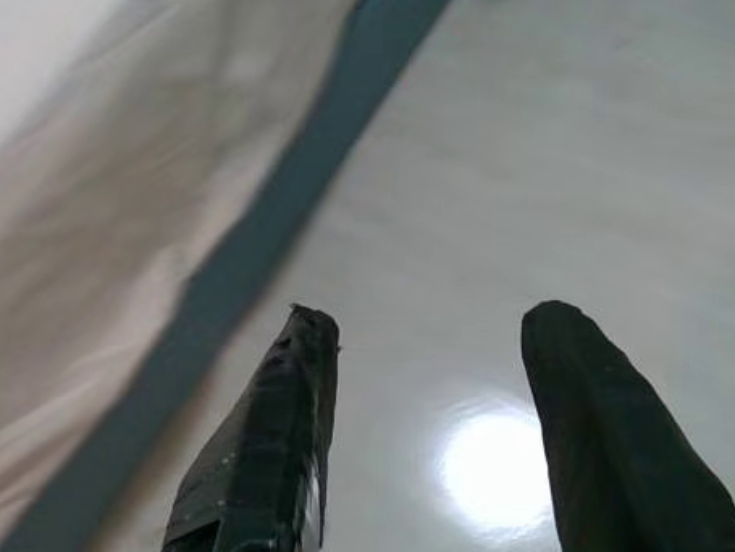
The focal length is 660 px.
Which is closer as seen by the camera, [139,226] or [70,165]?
[70,165]

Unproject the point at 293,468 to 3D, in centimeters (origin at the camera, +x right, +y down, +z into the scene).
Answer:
(-0.8, 2.0, 7.0)

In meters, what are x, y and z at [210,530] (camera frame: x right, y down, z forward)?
(-0.015, 0.025, 0.064)

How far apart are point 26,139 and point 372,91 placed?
554 mm

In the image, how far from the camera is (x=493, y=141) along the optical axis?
89.0 cm

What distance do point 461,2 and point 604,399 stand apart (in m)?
1.005

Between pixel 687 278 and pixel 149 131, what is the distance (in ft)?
2.142

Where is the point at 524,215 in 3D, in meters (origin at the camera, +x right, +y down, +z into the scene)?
(0.202, -0.078, 0.852)

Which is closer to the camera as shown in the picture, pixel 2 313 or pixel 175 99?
pixel 2 313

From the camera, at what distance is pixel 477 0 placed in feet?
3.208

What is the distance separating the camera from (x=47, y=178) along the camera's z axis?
19.00 inches

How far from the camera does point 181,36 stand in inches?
21.43

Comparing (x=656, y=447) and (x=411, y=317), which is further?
(x=411, y=317)

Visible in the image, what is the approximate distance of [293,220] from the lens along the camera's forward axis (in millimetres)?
890

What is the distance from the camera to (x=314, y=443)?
0.076m

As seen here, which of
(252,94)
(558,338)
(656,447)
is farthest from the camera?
(252,94)

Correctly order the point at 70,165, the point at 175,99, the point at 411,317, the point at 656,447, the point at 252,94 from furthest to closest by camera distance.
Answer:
the point at 411,317
the point at 252,94
the point at 175,99
the point at 70,165
the point at 656,447

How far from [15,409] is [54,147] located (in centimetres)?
22.2

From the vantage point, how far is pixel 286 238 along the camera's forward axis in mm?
896

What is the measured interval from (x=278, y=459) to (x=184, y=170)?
567 millimetres

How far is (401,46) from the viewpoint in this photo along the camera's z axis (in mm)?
961

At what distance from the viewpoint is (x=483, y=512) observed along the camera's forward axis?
0.770m

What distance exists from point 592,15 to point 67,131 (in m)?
0.748
